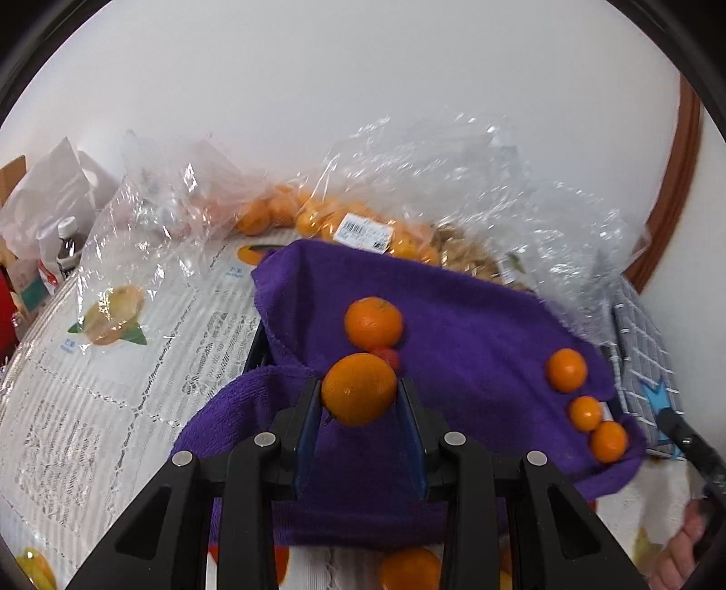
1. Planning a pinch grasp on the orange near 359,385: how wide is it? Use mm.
33 millimeters
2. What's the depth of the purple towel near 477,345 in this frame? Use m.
0.234 meters
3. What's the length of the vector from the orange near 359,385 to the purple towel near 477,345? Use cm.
16.2 centimeters
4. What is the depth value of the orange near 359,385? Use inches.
4.4 inches
